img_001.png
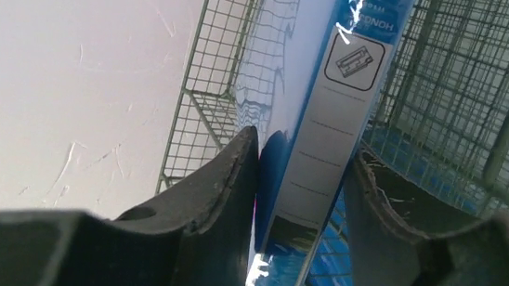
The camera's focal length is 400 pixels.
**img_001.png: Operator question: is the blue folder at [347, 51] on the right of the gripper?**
yes

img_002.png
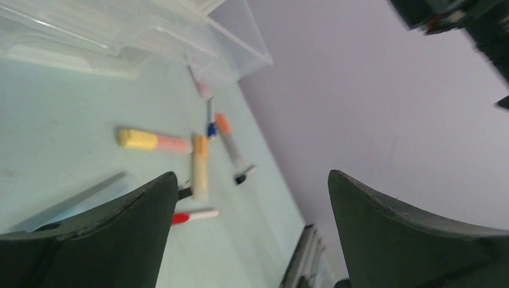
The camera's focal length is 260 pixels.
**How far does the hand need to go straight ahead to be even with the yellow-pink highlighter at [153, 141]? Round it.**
5 inches

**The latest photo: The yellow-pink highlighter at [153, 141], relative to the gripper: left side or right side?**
left

